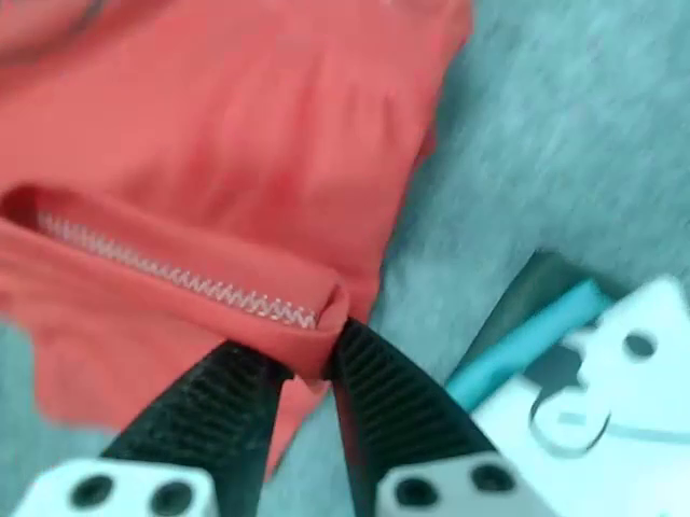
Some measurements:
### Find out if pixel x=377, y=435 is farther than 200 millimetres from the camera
No.

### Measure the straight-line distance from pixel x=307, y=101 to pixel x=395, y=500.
137 millimetres.

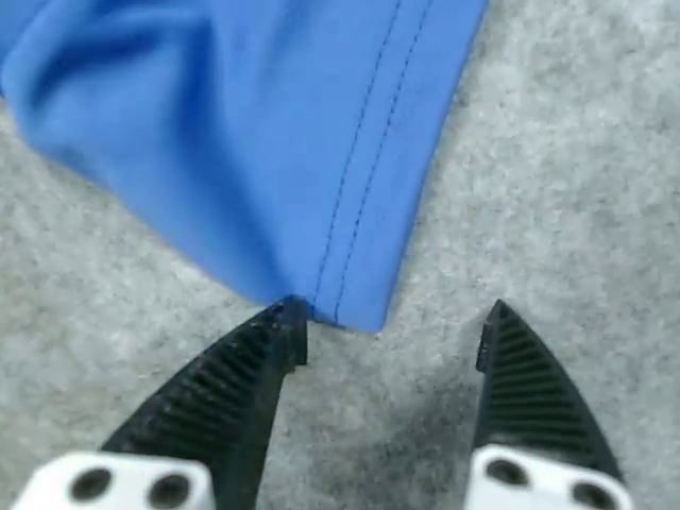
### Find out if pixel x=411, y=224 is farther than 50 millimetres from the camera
Yes.

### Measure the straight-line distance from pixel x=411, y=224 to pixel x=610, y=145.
48 millimetres.

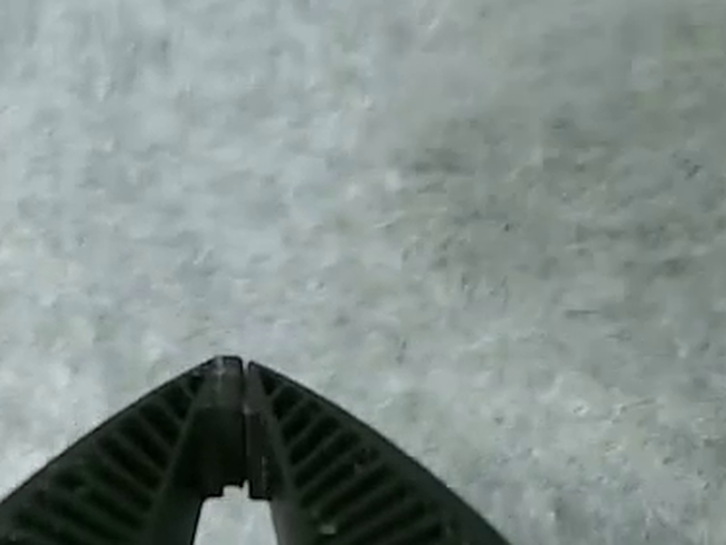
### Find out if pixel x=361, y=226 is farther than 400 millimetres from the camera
No.

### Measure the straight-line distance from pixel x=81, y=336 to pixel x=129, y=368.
13 millimetres.

